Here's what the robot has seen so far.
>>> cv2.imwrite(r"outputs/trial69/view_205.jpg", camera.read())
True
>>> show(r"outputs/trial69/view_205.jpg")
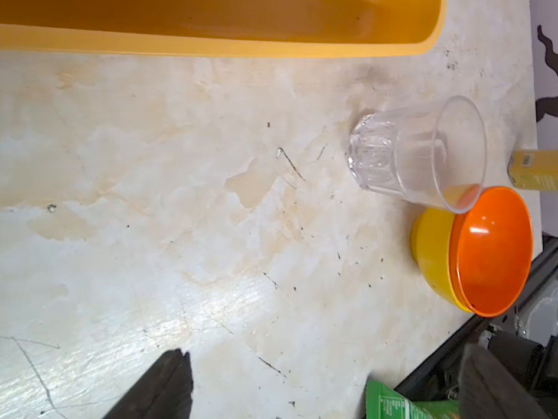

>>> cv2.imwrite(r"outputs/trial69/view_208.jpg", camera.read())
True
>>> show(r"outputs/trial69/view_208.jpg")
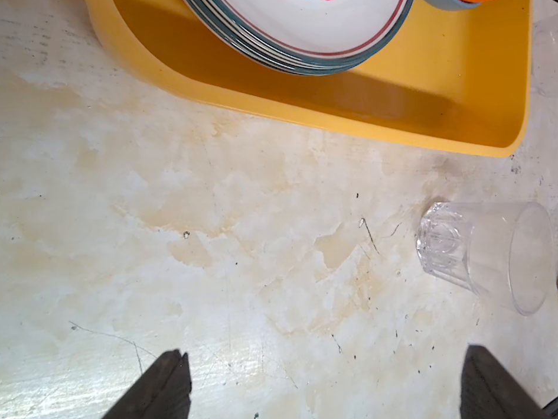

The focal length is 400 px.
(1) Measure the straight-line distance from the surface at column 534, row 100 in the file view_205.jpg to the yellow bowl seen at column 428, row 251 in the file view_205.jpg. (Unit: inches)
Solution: 15.9 inches
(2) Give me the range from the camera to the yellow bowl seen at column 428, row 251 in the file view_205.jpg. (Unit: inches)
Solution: 14.3 inches
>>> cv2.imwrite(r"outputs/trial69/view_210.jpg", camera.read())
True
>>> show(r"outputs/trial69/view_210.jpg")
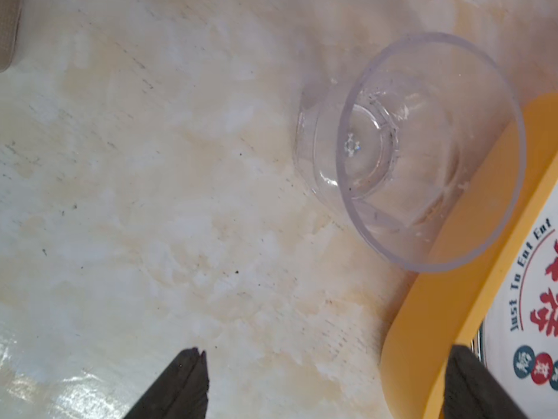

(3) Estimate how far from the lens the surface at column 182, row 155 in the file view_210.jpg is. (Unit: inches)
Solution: 8.1 inches
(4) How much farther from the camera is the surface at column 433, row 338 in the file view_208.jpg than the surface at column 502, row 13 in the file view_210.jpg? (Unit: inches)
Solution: 5.9 inches
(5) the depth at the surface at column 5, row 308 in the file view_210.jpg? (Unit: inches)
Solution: 7.9 inches
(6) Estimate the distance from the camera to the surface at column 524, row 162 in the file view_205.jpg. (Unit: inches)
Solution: 20.6 inches
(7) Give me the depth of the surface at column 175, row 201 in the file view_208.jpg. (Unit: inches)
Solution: 9.3 inches
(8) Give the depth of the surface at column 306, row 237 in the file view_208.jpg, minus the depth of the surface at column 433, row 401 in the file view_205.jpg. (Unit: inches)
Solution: -6.1 inches
